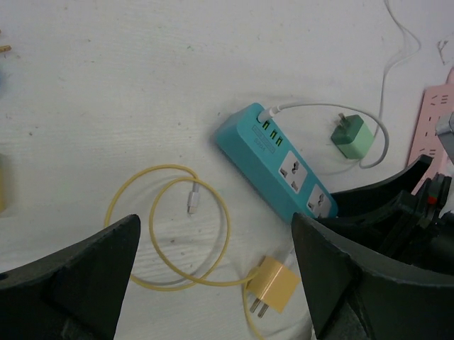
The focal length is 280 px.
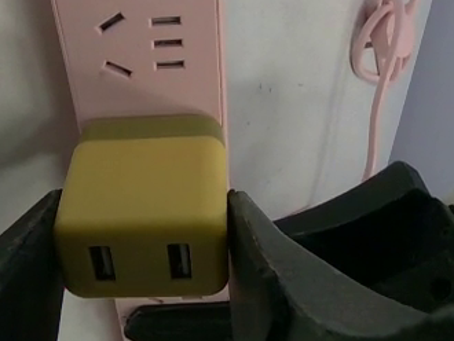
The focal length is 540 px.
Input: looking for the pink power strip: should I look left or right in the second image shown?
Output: Left
